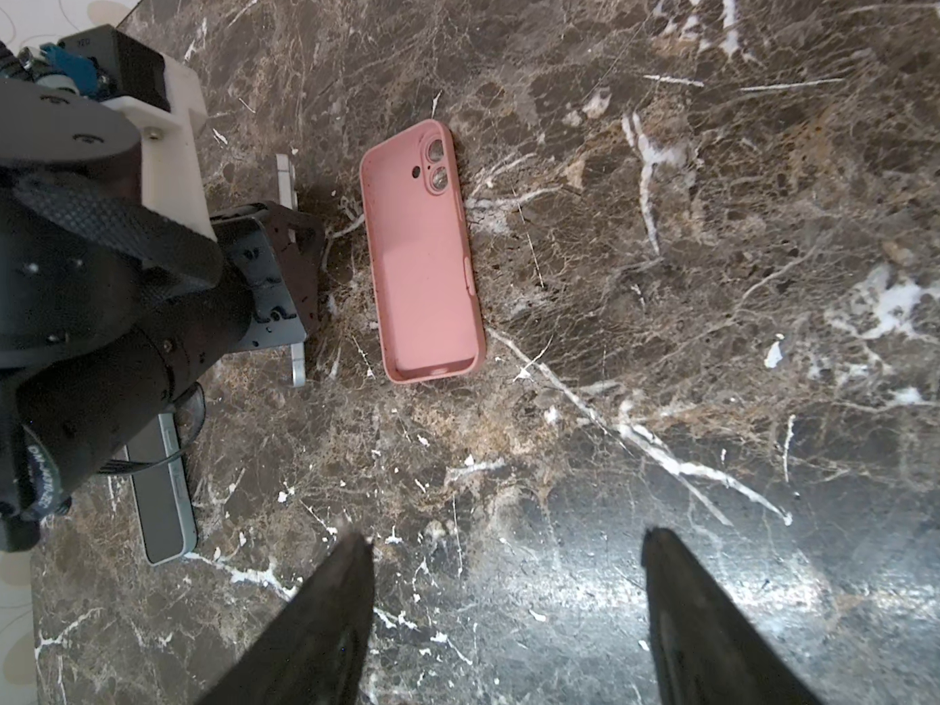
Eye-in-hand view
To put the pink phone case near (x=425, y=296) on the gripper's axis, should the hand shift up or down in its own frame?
Down
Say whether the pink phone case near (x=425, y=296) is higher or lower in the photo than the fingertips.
Higher
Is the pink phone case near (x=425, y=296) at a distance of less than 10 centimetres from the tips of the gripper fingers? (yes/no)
No
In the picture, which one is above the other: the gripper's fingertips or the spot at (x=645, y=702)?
The gripper's fingertips
